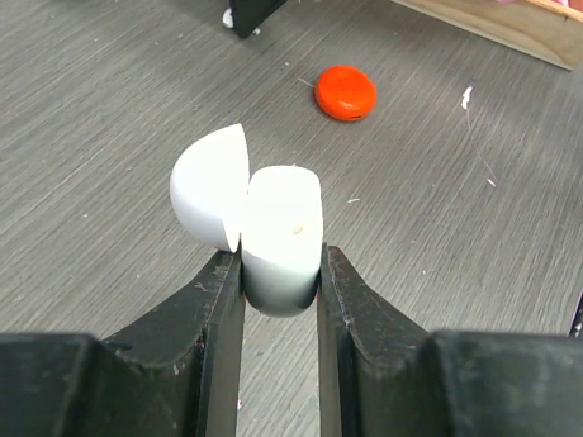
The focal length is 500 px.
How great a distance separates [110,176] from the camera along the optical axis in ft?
1.068

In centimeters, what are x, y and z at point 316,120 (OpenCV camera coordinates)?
(1.9, -7.7, 38.9)

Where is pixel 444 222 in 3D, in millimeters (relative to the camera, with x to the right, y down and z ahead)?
(113, 3, 370)

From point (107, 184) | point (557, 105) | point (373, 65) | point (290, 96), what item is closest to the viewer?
point (107, 184)

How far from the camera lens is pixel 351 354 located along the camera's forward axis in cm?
7.1

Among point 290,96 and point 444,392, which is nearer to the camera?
point 444,392

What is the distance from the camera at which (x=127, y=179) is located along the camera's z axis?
12.89 inches

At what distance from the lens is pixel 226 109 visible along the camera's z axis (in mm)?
374

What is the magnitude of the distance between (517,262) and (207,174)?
0.313 metres

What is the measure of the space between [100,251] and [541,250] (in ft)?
1.037

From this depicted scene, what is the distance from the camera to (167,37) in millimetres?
397

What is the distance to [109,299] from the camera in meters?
0.287

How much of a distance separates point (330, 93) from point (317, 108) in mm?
18

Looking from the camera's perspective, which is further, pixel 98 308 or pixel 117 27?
pixel 117 27

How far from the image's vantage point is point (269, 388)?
0.935 ft

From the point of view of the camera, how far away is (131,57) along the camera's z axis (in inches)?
14.87

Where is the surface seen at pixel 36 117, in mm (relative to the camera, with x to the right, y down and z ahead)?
(-175, -70, 333)

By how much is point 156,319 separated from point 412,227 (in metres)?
0.296

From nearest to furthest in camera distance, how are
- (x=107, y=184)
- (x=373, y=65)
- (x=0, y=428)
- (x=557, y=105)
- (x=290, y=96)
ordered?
(x=0, y=428) → (x=107, y=184) → (x=290, y=96) → (x=373, y=65) → (x=557, y=105)

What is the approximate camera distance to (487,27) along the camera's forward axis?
1.594 feet

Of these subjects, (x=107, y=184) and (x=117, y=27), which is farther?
(x=117, y=27)

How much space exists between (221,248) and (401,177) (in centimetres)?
28.0

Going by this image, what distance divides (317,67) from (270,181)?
0.309m
